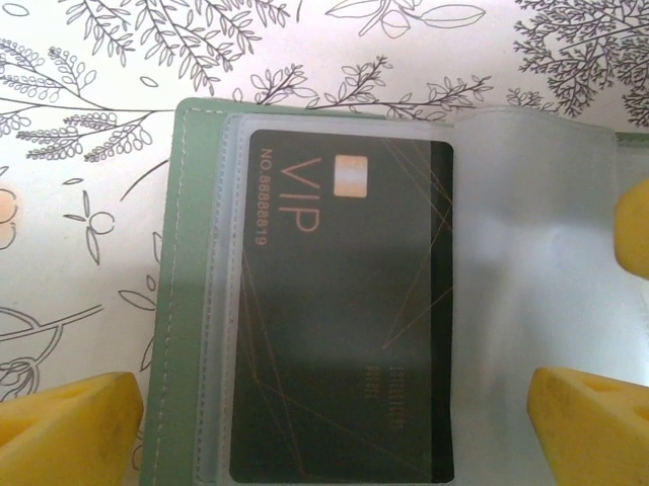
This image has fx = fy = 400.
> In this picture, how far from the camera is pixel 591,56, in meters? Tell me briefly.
In camera coordinates, pixel 591,56 has a depth of 0.124 m.
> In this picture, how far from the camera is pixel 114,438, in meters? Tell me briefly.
In camera coordinates, pixel 114,438 has a depth of 0.084 m.
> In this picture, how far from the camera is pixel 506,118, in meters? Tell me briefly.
In camera coordinates, pixel 506,118 has a depth of 0.102 m.
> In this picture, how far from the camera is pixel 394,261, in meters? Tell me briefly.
In camera coordinates, pixel 394,261 has a depth of 0.099 m.
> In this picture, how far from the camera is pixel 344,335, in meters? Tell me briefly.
In camera coordinates, pixel 344,335 has a depth of 0.096 m.
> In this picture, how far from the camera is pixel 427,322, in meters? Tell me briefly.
In camera coordinates, pixel 427,322 has a depth of 0.097 m.
